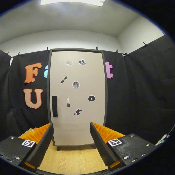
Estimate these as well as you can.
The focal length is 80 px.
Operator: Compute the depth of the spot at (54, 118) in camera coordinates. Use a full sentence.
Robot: In this image, the depth of the spot at (54, 118) is roughly 39.3 cm.
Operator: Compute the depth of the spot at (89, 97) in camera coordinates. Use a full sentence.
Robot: In this image, the depth of the spot at (89, 97) is roughly 45.1 cm.
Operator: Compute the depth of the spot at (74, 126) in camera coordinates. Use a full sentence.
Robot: In this image, the depth of the spot at (74, 126) is roughly 41.9 cm.
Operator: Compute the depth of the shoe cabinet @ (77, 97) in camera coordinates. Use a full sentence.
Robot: In this image, the depth of the shoe cabinet @ (77, 97) is roughly 43.5 cm.
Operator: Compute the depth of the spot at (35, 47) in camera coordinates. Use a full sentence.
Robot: In this image, the depth of the spot at (35, 47) is roughly 88.4 cm.
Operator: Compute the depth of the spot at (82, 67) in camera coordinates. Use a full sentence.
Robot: In this image, the depth of the spot at (82, 67) is roughly 45.3 cm.
